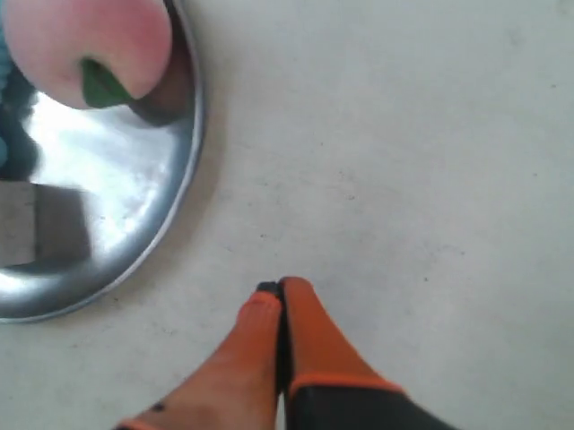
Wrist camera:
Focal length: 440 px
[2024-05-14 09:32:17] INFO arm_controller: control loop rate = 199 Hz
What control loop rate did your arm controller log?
The logged control loop rate is 199 Hz.
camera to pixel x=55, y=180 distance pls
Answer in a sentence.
Relative to the camera, pixel x=55, y=180 sits at a depth of 27.9 centimetres.
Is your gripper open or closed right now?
My gripper is closed.
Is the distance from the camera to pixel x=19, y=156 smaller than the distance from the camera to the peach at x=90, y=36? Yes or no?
no
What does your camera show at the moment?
My orange and black gripper is over a pale surface, with a round metal dish at the upper left holding a pink peach with a green leaf, a pale block and something blue.
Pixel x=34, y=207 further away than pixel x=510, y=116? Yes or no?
yes
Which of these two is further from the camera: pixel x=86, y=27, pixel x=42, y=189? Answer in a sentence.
Between pixel x=86, y=27 and pixel x=42, y=189, the object deeper in the scene is pixel x=42, y=189.
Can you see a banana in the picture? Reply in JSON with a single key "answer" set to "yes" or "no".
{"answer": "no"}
